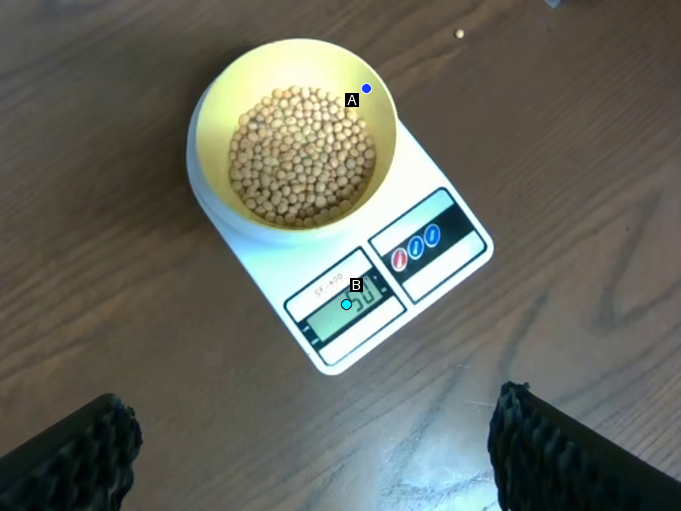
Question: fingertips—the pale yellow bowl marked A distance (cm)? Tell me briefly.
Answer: Close to 23.8 cm.

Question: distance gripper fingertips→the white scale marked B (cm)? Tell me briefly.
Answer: 22.2 cm from the fingertips.

